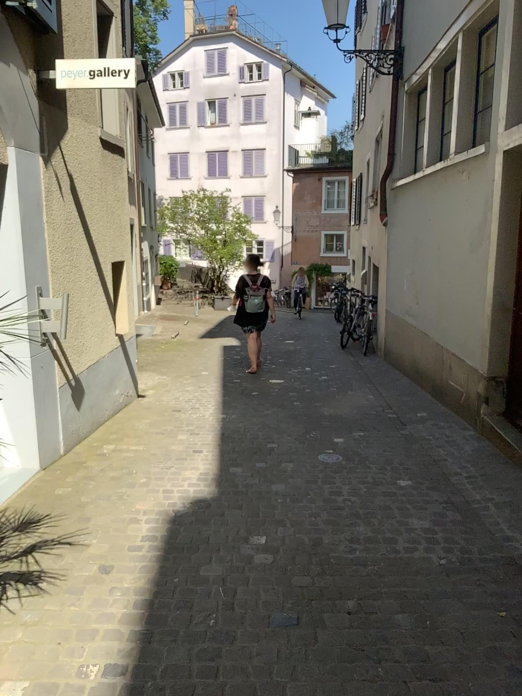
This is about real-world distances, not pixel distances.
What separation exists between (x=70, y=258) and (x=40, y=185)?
73 centimetres

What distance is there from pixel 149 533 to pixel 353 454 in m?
1.91

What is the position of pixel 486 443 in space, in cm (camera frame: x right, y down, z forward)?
(180, 78, 466)

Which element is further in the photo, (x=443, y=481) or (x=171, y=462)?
(x=171, y=462)

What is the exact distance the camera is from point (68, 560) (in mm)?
2883

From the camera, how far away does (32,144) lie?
377 cm

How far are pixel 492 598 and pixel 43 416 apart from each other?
306 cm

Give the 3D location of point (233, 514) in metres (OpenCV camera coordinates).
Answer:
(-0.17, 0.99, 3.44)

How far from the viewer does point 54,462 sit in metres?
4.30

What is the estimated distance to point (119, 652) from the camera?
2.22m

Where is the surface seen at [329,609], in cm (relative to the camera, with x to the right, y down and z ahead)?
(29, 113, 250)

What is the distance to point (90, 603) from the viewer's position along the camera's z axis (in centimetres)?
252

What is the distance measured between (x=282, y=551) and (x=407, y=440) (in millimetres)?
2156

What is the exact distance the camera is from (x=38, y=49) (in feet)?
13.1

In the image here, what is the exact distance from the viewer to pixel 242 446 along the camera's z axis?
474 centimetres

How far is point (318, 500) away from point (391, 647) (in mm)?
1417

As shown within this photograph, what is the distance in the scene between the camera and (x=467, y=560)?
293 cm

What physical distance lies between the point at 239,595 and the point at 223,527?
679 mm

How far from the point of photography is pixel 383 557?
295cm
